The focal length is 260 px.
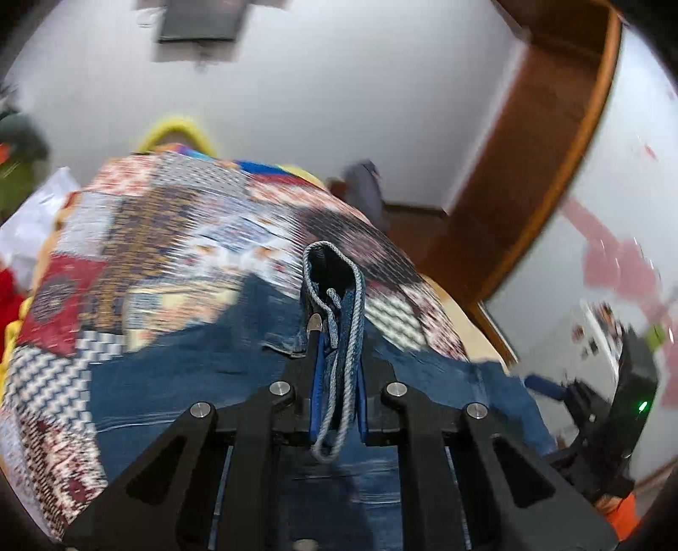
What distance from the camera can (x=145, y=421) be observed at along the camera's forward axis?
179mm

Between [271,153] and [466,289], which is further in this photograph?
[466,289]

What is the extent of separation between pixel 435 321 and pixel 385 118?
57.00 inches

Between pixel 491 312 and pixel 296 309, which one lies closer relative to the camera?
pixel 296 309

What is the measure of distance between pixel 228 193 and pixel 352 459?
54.1 centimetres

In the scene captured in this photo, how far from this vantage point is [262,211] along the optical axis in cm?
48.7

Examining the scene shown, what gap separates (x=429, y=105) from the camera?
4.620 ft

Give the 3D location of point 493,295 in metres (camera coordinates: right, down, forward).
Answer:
(0.819, 0.120, 1.204)

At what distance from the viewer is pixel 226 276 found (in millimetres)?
325

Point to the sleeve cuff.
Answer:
(335, 297)

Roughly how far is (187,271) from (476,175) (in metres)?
2.172

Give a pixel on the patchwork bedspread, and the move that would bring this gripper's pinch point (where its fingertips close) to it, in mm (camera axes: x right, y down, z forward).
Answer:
[127, 237], offset (-399, -101, 231)

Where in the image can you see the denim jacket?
[191, 382]

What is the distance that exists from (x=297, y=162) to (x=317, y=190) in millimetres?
919

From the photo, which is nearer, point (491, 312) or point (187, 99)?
point (187, 99)

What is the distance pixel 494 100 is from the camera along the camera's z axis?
1.463 metres

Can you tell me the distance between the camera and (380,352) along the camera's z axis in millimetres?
339

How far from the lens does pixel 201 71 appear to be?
81.8cm

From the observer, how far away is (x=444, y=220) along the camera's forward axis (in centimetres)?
218.9

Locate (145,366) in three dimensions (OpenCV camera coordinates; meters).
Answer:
(-0.222, 0.106, 0.218)
